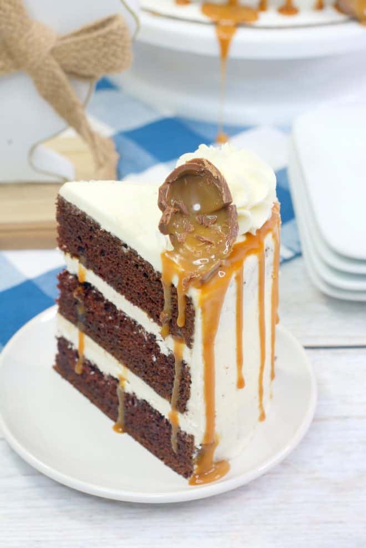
<question>How distant is the whipped cream swirl seen at (243,181) from the surface at (110,306)? No need to be exact.</question>
<answer>10 centimeters</answer>
<question>How far does the slice of chocolate cake seen at (174,305) lie from the point of view of this shot? No need to be exact.</question>
<answer>50 centimeters</answer>
<question>how far between the slice of chocolate cake seen at (174,305) and the surface at (66,225)
No need to be exact.</question>
<answer>8 centimeters</answer>
<question>Less than 78 centimeters from the camera: is that where the whipped cream swirl seen at (243,181) is?</question>
<answer>Yes</answer>
<question>Depth reading at the surface at (110,306)? No need to be exact.</question>
<answer>55 centimeters</answer>
<question>What's the depth to the surface at (196,377)? No need to be exact.</question>
<answer>51 centimeters</answer>
<question>What is the depth value of the surface at (250,169)? No need to be exact.</question>
<answer>51 centimeters</answer>
